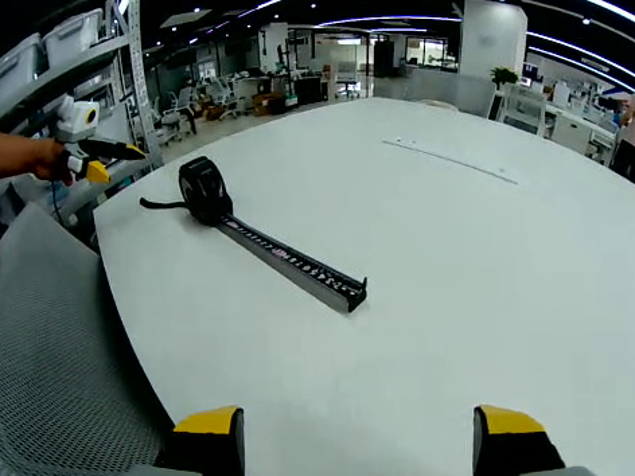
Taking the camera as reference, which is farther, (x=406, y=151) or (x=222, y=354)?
(x=406, y=151)

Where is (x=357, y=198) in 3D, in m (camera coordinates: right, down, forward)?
(0.054, -0.056, 0.394)

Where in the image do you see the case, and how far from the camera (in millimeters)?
[205, 187], 355 millimeters

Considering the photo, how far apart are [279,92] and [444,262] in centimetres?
512.7

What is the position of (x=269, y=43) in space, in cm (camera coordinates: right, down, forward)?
(-113.4, -404.1, 484.4)

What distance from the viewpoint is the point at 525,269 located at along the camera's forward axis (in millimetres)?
251

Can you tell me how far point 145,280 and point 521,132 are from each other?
1112 millimetres

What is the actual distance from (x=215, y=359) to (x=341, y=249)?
0.559 feet

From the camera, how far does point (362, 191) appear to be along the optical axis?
409 millimetres

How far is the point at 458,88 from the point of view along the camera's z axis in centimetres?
102.8

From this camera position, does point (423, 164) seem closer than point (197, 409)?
No

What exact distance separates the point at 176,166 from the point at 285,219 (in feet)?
1.479

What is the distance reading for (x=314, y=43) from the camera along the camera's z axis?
190.41 inches

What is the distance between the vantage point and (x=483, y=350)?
0.612 feet

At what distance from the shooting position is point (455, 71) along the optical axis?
4510 millimetres

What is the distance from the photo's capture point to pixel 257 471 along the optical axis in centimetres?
13.6

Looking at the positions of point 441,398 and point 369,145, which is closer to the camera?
point 441,398

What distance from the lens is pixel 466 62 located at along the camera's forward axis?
4182 mm
